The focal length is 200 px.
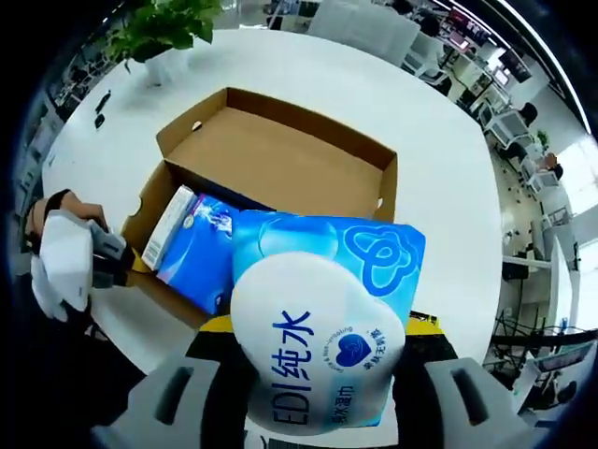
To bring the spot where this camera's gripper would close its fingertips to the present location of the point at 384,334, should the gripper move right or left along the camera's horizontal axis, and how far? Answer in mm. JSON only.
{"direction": "right", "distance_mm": 18}

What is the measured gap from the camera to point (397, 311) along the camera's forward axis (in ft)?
0.238

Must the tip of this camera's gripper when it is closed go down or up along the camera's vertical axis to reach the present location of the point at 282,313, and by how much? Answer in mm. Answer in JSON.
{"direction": "up", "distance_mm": 24}

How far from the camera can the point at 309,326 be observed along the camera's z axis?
6.7cm

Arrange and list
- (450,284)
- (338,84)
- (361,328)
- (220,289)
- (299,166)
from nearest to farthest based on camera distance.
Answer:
(361,328) < (220,289) < (299,166) < (450,284) < (338,84)

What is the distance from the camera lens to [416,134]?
41.5 cm

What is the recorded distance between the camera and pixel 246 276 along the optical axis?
0.070 meters

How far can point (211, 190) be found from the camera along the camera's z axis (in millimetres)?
224

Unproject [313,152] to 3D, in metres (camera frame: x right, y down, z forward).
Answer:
(0.002, -0.109, 0.264)

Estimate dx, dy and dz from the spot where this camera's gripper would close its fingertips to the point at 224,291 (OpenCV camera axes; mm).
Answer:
(-113, 18, 79)

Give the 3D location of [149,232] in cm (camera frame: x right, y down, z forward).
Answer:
(-25.0, 0.5, 22.8)

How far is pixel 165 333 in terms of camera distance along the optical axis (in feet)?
0.720

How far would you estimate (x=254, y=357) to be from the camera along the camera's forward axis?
0.067 meters

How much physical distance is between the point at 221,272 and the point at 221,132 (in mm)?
197

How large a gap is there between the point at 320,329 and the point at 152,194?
287 millimetres

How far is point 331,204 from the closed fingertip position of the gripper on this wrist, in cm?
13.3

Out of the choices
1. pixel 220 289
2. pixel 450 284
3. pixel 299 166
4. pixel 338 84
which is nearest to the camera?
pixel 220 289

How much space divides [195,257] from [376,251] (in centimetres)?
21.4

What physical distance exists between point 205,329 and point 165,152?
0.254 meters

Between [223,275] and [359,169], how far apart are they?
230 mm

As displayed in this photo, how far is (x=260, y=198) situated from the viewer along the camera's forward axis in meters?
0.209

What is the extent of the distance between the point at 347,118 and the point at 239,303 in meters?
0.434

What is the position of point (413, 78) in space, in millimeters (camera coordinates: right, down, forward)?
(414, -615, 545)

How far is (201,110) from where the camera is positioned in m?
0.228

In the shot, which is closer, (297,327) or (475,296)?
(297,327)

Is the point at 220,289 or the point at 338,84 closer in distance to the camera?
the point at 220,289

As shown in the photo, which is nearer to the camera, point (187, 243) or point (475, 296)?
point (187, 243)
